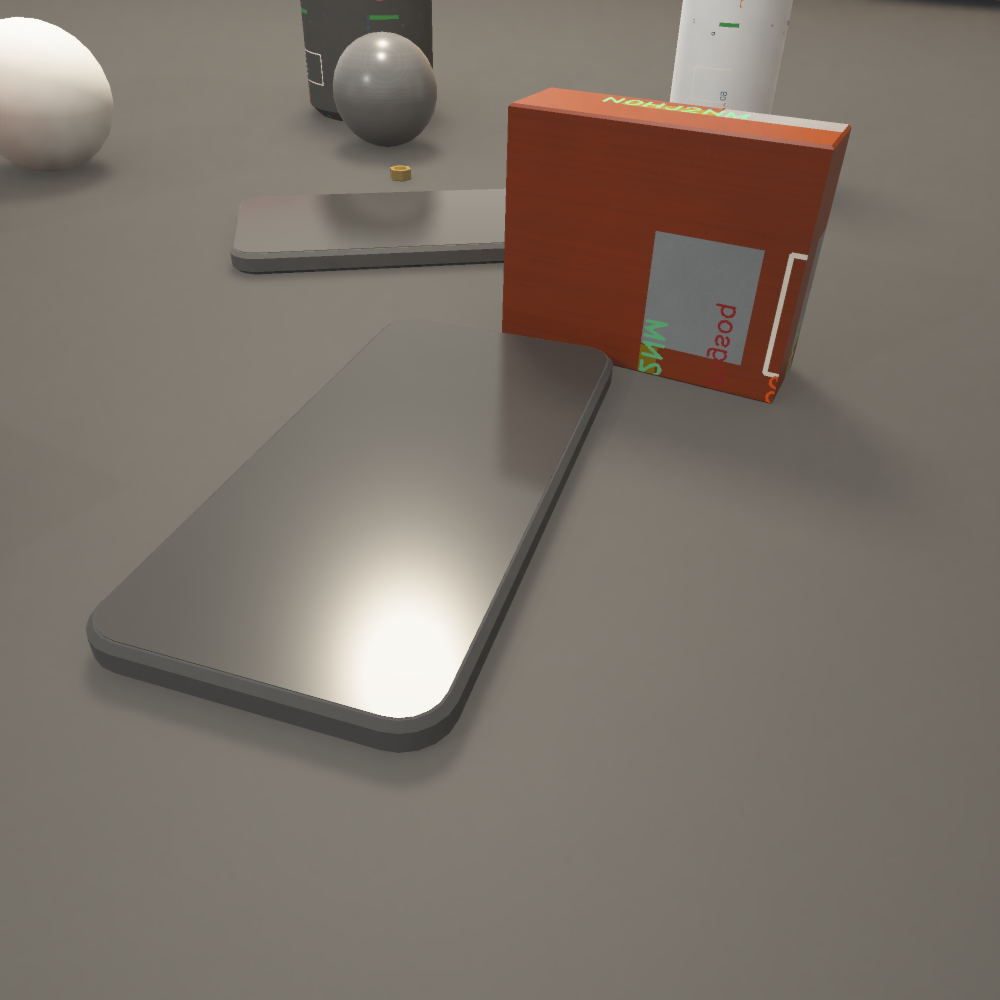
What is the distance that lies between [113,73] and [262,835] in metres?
0.67

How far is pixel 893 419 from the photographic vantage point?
24.5 centimetres

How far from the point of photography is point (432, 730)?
145 millimetres

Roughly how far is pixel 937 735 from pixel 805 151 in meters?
0.14

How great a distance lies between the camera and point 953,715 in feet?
0.52

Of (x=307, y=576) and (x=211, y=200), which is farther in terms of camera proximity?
(x=211, y=200)

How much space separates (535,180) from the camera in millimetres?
247

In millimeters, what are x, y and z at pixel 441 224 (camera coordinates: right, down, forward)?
(-24, -113, 349)

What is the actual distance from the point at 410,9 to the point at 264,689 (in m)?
0.47

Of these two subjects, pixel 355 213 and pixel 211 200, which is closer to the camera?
pixel 355 213

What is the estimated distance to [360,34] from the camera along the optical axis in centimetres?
49.1

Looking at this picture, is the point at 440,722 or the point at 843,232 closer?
the point at 440,722

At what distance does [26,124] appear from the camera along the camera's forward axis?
387 millimetres

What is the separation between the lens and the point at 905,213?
40.4cm

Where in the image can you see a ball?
(50, 97)

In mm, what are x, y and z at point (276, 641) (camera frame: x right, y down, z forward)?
(-41, 26, 157)

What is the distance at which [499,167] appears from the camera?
451 millimetres

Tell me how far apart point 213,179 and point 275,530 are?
304 millimetres
